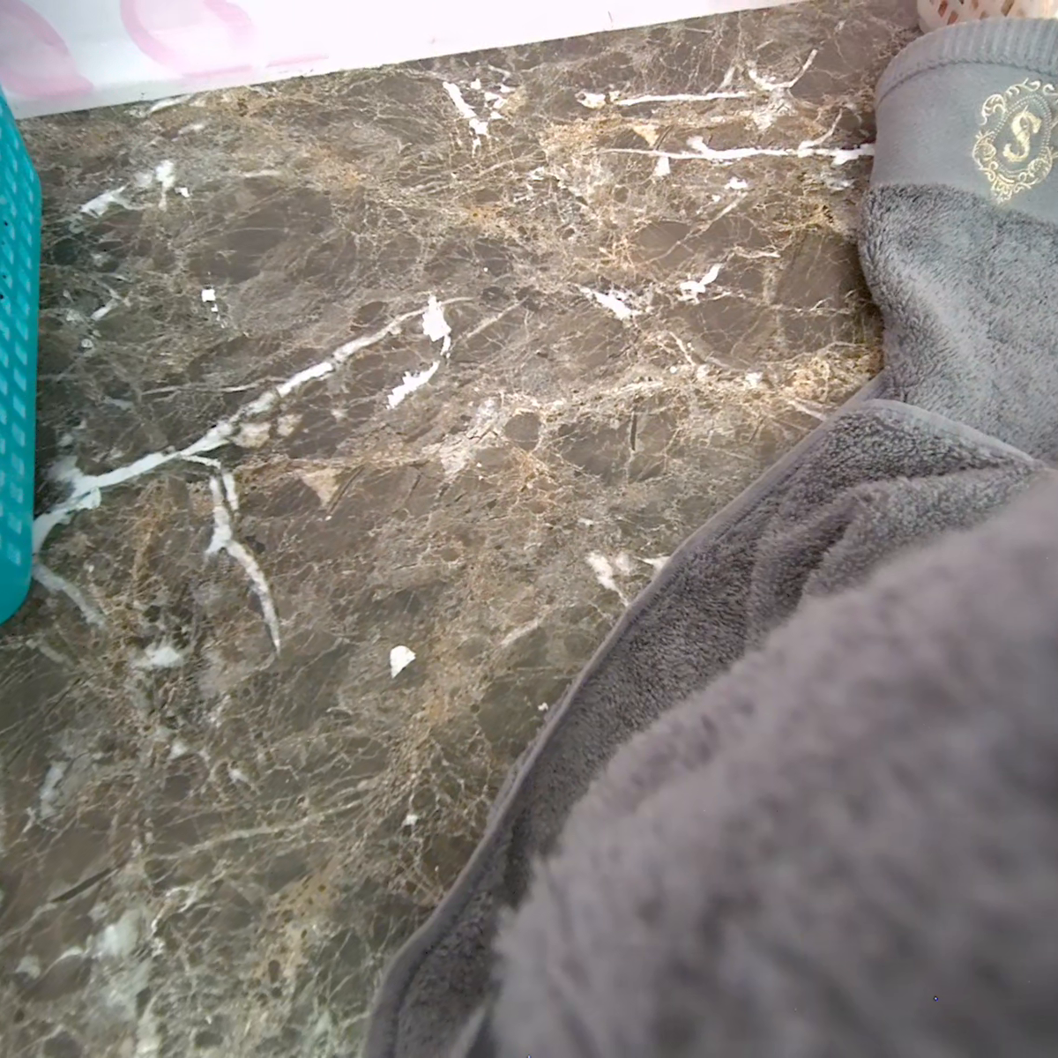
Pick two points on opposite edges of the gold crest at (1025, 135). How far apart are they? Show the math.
True size ~ 4.4 cm
Edge pixels: (1001, 91), (1047, 175)
Size in pixels = sqrt((1047 - 1001)**2 + (175 - 91)**2) = 96 px
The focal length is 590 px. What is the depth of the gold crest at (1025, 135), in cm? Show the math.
Depth = focal length * true size / size in pixels = 590 * 4.4 / 96 = 27.0 cm
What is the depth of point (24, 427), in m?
0.213
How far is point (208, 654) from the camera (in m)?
0.212
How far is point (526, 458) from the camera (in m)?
0.254
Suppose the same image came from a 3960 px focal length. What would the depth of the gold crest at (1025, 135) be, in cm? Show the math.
Depth = focal length * true size / size in pixels = 3960 * 4.4 / 96 = 181.5 cm
